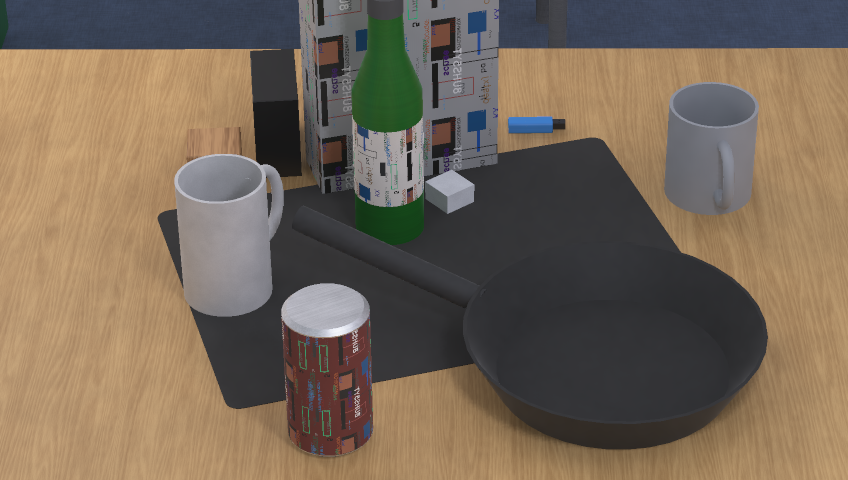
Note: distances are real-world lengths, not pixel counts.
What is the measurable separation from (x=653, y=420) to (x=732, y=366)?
0.14m

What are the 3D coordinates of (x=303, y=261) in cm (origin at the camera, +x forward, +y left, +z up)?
(194.9, 10.3, -1.8)

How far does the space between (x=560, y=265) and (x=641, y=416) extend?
0.574 feet

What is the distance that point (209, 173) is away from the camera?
6.188 ft

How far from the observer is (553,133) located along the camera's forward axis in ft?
6.94

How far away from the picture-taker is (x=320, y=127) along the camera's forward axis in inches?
78.49

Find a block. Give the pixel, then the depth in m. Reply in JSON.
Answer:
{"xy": [449, 191], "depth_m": 2.002}

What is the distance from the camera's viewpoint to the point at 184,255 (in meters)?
1.87

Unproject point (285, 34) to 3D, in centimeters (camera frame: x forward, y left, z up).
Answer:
(388.9, 23.7, 35.2)

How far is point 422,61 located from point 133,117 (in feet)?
1.05

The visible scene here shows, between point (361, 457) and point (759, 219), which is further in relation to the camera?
point (759, 219)

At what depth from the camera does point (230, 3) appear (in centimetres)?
398.2

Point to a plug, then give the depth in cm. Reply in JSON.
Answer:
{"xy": [535, 124], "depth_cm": 210.9}

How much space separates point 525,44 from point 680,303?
201.7 centimetres

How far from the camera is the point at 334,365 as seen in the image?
5.517 ft

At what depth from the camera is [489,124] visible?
6.709 feet

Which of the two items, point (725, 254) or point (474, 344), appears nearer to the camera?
point (474, 344)

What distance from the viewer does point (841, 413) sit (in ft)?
5.82
